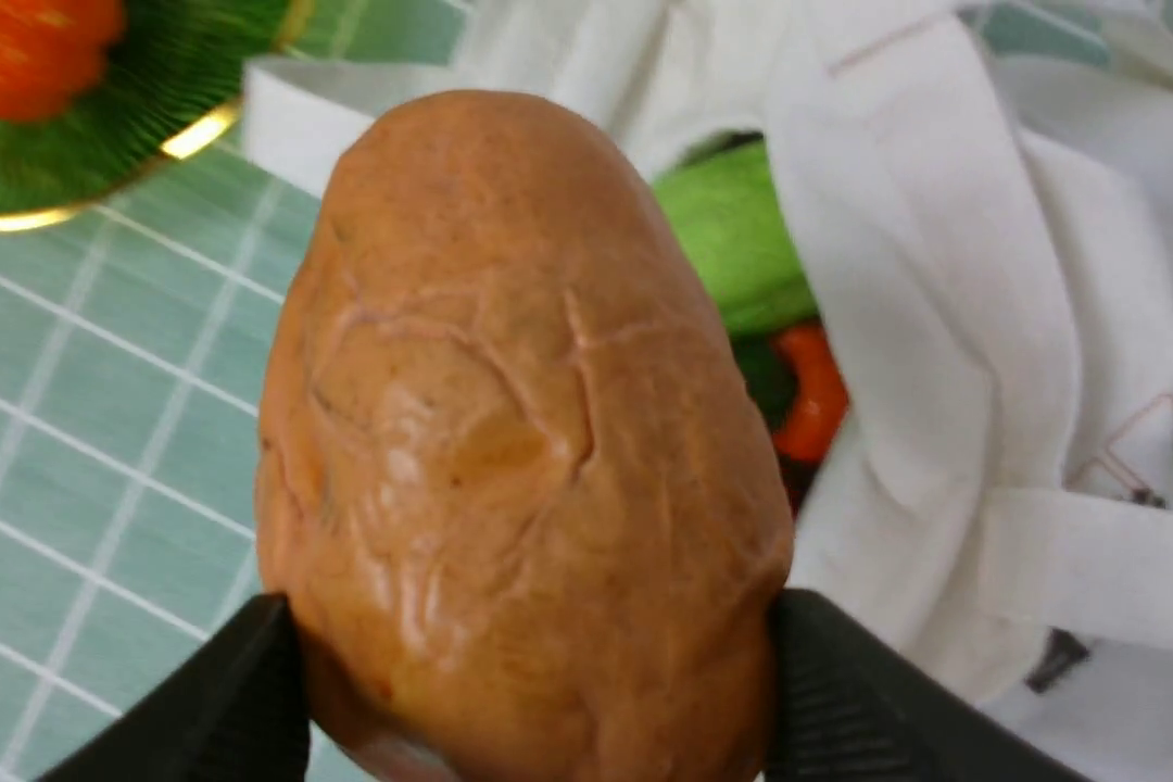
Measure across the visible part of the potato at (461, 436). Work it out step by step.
Real size ≈ 5.8 cm
Opposite edges: (259, 436), (768, 436)
Apparent size = 768 - 259 = 509 px
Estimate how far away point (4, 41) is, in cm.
29.0
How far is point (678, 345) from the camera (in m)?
0.10
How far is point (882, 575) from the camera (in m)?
0.20
